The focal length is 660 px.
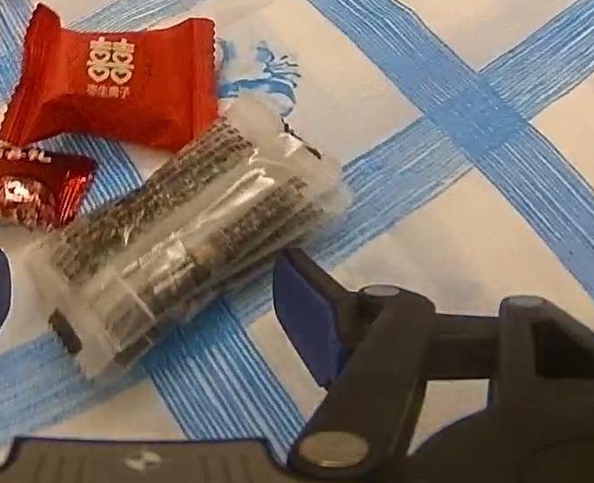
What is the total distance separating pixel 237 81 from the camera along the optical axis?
0.220m

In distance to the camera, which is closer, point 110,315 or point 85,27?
point 110,315

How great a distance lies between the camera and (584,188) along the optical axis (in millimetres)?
203

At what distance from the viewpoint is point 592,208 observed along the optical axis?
0.656ft

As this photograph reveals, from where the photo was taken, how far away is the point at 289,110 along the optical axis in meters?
0.215

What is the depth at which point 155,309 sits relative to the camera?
161 mm

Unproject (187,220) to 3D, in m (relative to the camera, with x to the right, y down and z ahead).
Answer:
(-0.028, -0.005, 0.171)

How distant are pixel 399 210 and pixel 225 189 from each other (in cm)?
5.6

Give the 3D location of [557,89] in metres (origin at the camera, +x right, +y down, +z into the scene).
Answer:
(0.096, -0.049, 0.221)

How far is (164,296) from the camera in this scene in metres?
0.163

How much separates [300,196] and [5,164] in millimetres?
89

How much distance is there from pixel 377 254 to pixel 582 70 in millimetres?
110

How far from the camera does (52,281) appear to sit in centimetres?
16.7

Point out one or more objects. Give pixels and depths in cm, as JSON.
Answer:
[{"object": "larger red packet", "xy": [113, 88], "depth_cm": 18.9}, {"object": "dark red candy", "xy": [4, 191], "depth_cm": 18.1}, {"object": "table", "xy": [468, 107], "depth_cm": 21.7}]

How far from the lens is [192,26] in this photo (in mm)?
207

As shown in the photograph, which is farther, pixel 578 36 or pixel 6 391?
pixel 578 36

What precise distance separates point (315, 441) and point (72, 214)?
0.143 metres

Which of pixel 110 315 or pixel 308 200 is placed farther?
pixel 308 200
